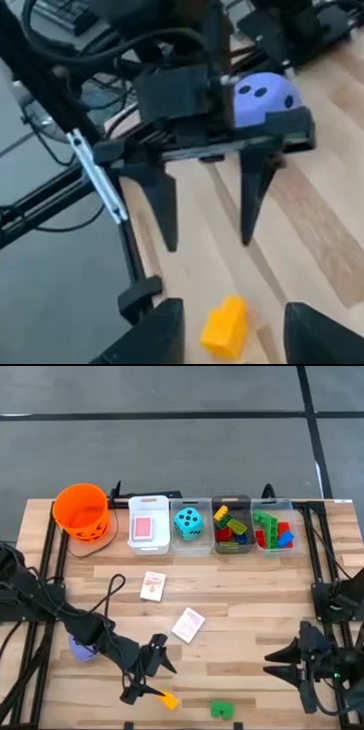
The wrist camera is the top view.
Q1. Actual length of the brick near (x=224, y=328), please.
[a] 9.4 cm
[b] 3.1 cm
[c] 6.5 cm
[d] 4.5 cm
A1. [c] 6.5 cm

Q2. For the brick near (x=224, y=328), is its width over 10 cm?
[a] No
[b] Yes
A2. [a] No

